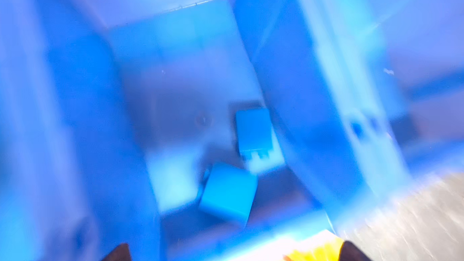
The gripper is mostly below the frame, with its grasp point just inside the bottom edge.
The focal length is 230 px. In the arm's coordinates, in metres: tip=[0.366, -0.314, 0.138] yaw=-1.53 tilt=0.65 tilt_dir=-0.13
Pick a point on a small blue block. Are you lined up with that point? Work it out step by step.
Small blue block: pixel (231, 186)
Spot straight below the gripper: (221, 212)
Error right in the image ≈ 0.008 m
Error up in the image ≈ 0.020 m
Image right, in the arm's axes = (cos(yaw), sin(yaw)) = (cos(-1.53), sin(-1.53)) = (0.041, -0.999)
Image up, in the arm's axes = (-sin(yaw), cos(yaw)) = (0.999, 0.041)
Move = error right × image right + error up × image up = 0.008 × (0.041, -0.999) + 0.020 × (0.999, 0.041) = (0.020, -0.007) m
Goal = tip + move = (0.366, -0.314) + (0.020, -0.007) = (0.386, -0.321) m
Distance to move = √(0.020² + (-0.007)²) = 0.021 m
Lined up (within 0.02 m)? 0.021 ≥ 0.02, so no
